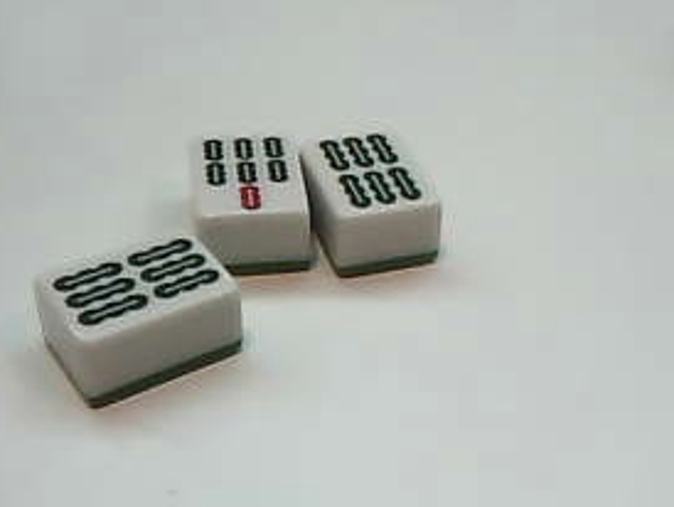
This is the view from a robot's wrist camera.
pixel of the nearby spare tiles: 239,237
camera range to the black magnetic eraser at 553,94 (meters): Not in the image.
Distance (the spot at pixel 99,291, the spot at pixel 43,468) (meters): 0.05
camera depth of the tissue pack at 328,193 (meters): No tissue pack in view.
camera-to-spot at pixel 289,414 distance (meters): 0.29
